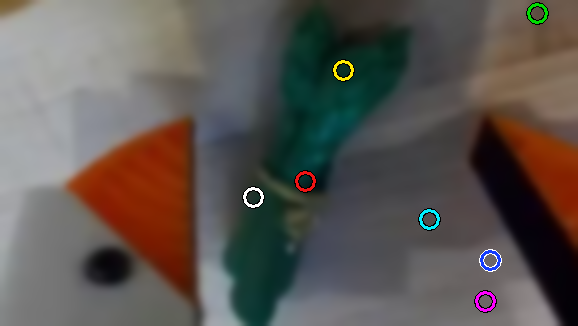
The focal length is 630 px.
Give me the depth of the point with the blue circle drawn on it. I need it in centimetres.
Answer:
23.2 cm
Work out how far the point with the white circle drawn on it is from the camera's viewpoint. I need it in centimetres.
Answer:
20.2 cm
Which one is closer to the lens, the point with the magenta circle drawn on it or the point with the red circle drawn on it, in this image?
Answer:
the point with the red circle drawn on it
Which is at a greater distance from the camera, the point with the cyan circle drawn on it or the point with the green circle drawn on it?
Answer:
the point with the cyan circle drawn on it
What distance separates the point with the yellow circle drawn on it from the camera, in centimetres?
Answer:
16.8 cm
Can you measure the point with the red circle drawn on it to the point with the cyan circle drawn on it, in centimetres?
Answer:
5.5 cm
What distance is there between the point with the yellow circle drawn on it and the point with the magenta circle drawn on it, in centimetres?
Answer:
11.4 cm
